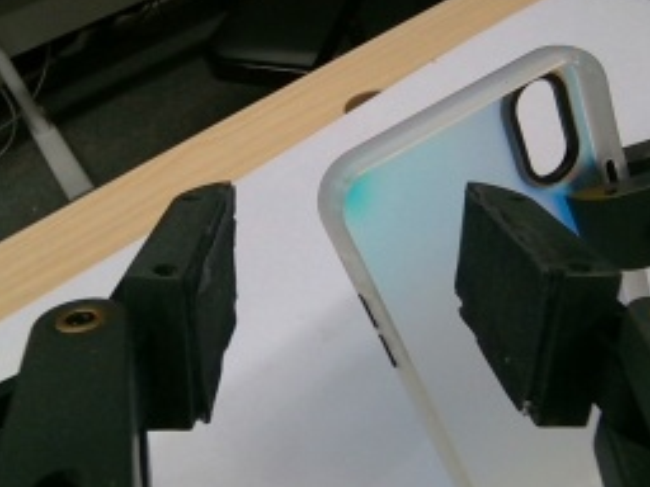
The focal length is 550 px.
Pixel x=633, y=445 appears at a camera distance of 70 mm.
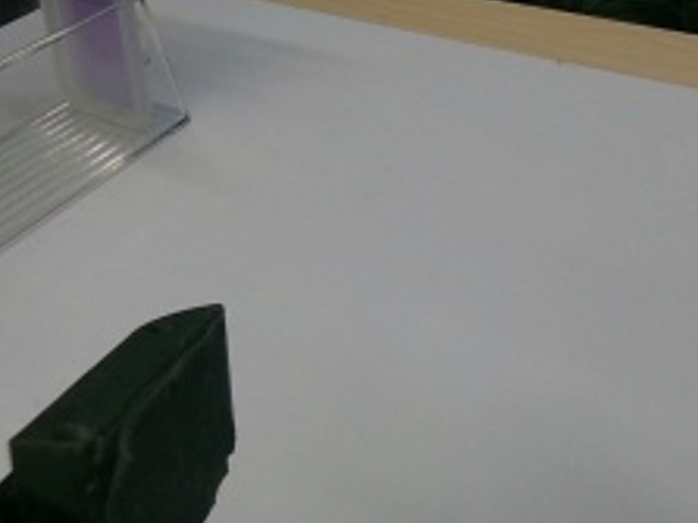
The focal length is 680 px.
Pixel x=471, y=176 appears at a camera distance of 314 mm.
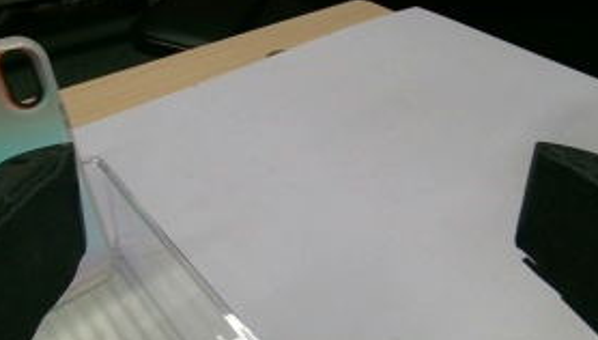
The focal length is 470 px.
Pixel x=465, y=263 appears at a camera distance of 330 mm.
